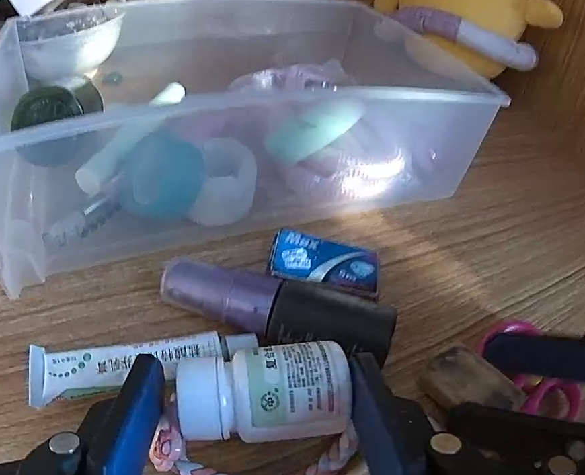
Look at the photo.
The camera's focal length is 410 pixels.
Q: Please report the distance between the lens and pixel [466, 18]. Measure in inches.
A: It's 12.4 in away.
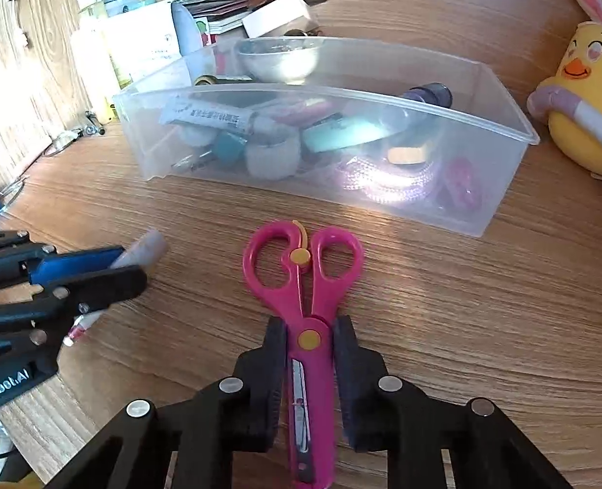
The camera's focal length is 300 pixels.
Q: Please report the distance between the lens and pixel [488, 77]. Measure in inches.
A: It's 6.8 in away.
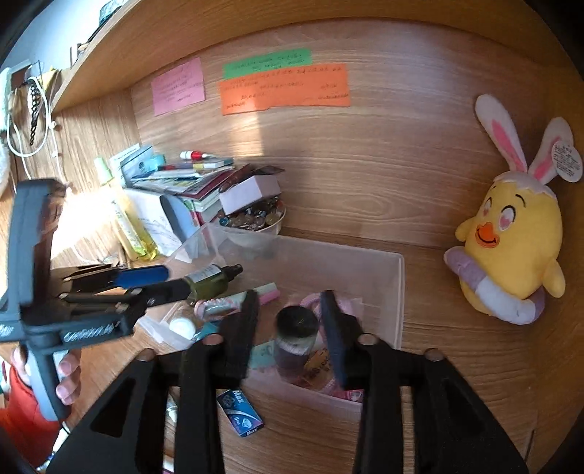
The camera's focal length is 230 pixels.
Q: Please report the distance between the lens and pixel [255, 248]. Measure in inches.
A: It's 11.7 in away.
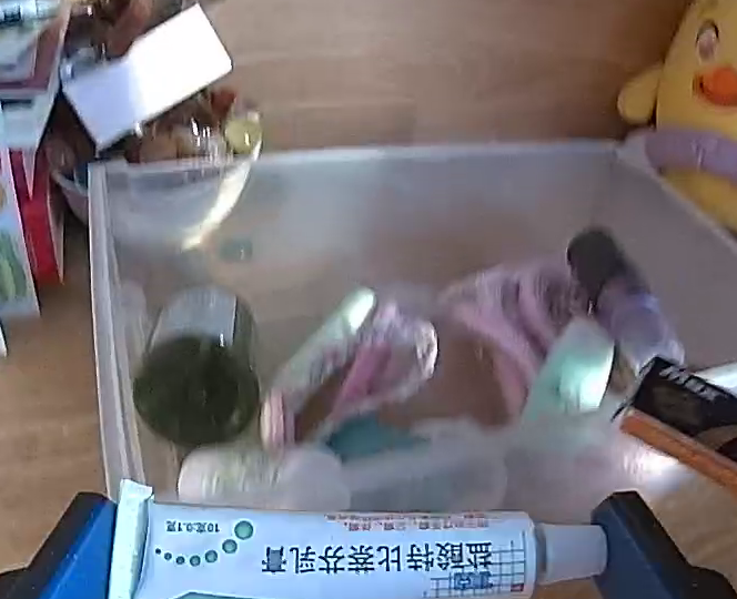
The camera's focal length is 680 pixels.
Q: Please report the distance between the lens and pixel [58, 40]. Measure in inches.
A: It's 10.6 in away.
